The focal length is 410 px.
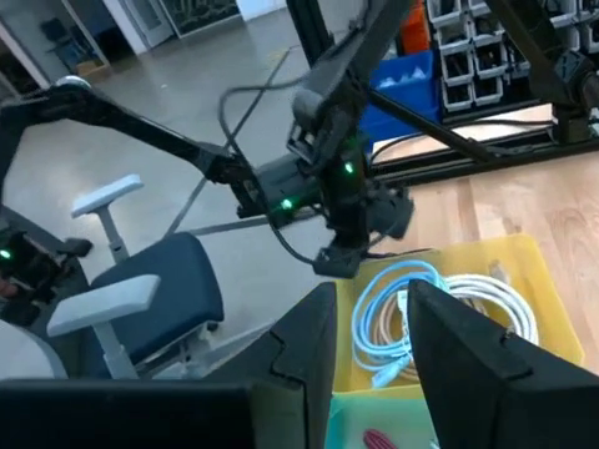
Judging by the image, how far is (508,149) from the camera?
2.281 ft

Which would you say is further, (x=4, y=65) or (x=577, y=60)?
(x=4, y=65)

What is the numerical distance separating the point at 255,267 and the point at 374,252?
152.9 centimetres

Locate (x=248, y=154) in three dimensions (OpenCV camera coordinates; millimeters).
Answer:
(-378, -541, 3129)

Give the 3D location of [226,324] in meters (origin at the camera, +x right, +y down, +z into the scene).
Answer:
(-0.330, 0.463, 1.880)

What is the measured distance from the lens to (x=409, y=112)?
647 mm

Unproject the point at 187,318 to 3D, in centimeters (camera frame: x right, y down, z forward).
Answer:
(-31.1, 26.6, 115.9)

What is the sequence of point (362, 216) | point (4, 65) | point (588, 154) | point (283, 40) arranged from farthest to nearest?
1. point (4, 65)
2. point (283, 40)
3. point (588, 154)
4. point (362, 216)

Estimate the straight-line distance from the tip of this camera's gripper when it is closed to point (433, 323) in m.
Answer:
0.028

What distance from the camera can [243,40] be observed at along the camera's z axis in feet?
18.076

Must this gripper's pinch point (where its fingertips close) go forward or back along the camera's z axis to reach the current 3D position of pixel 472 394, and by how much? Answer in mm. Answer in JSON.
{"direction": "back", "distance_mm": 43}

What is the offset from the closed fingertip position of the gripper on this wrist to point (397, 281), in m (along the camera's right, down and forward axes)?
(0.112, 0.057, 0.418)

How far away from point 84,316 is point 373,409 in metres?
0.710

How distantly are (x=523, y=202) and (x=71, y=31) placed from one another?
23.039 ft

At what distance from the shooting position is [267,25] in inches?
218.23

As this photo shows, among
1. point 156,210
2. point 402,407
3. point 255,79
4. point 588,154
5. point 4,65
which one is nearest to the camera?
point 402,407

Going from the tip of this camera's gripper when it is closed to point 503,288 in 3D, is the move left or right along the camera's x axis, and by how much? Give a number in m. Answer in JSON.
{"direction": "right", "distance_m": 0.217}

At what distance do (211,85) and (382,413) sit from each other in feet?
15.598

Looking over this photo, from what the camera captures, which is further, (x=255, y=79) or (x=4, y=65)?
(x=4, y=65)

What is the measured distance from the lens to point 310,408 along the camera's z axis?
0.062m

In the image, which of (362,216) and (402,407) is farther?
(362,216)

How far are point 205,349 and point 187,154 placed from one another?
0.774m

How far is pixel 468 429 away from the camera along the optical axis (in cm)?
6.7

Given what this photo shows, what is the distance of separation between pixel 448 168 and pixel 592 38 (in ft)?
5.938

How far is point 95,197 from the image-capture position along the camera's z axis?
4.636 feet

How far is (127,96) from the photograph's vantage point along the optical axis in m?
5.402

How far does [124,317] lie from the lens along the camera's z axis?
49.06 inches
